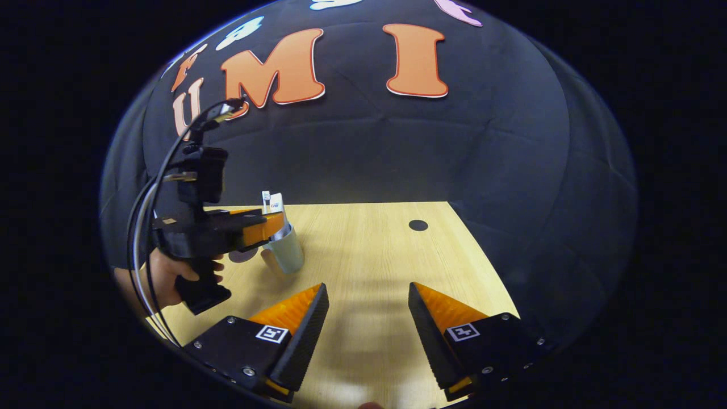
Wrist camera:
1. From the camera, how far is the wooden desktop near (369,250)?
Its depth is about 39.6 cm.
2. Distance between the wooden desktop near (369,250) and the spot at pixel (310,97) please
I get 45.0 cm.
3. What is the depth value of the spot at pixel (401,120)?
40.5 cm, roughly.
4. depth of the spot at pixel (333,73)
Looks like 32.3 cm.
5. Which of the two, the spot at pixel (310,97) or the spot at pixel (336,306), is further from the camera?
I'd go with the spot at pixel (310,97).
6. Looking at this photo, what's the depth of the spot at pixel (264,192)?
About 33.3 cm from the camera.
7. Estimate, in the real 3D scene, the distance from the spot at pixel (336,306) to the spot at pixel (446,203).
About 49.2 cm apart.
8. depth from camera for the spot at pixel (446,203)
It's roughly 57.2 cm from the lens.
